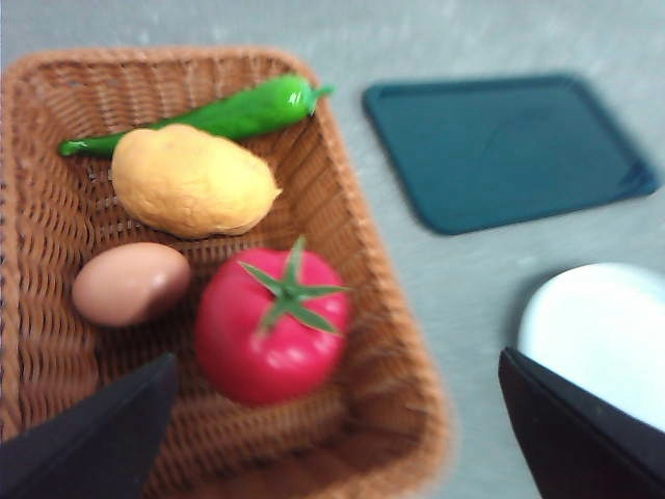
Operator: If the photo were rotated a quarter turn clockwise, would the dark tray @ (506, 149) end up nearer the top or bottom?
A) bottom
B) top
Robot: A
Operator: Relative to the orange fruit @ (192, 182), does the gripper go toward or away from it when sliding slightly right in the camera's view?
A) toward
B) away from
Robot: B
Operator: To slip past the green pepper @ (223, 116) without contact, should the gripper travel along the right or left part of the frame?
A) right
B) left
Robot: A
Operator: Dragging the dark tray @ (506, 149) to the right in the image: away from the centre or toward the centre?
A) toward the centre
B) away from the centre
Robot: B
